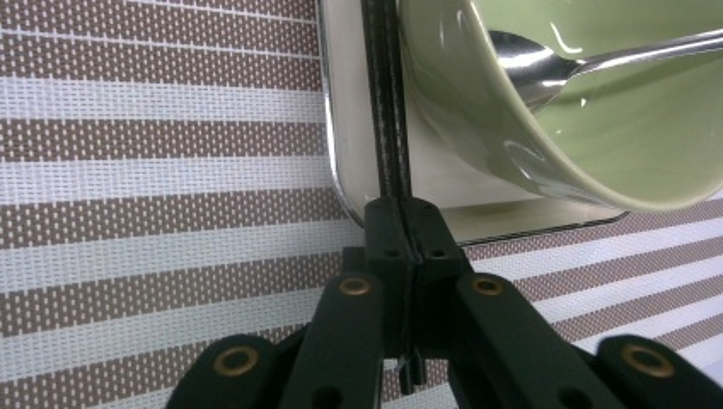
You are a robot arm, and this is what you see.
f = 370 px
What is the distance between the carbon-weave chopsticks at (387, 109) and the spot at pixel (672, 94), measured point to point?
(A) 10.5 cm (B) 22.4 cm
A
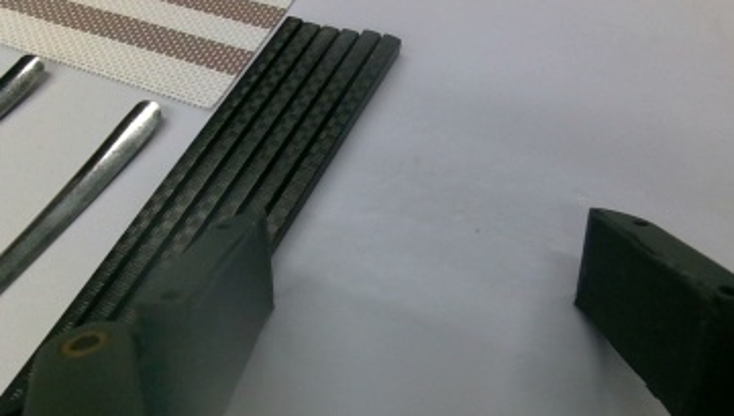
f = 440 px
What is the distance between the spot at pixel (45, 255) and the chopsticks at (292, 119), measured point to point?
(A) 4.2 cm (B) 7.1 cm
B
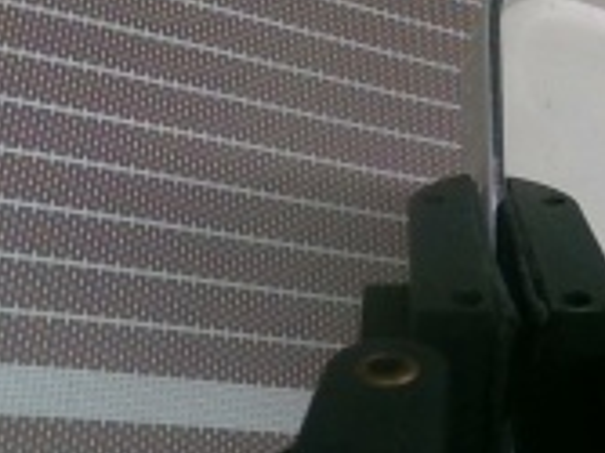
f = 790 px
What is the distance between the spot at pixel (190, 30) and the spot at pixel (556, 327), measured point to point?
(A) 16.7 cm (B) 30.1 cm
A
